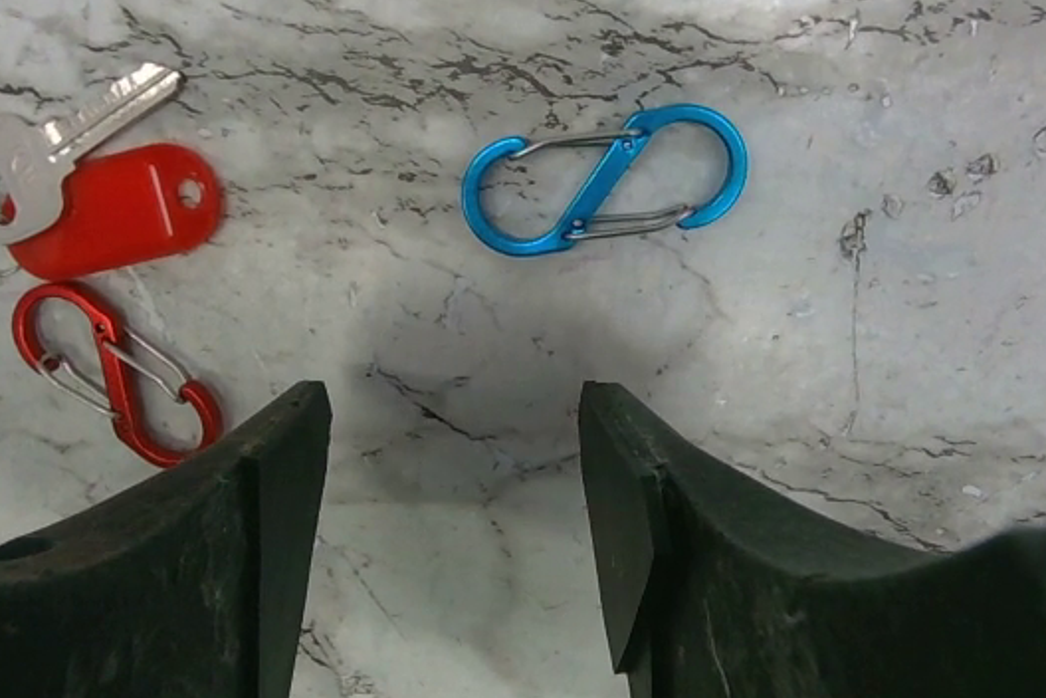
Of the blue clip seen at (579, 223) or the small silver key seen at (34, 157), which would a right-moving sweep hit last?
the blue clip

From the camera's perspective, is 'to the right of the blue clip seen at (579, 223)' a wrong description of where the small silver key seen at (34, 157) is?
yes

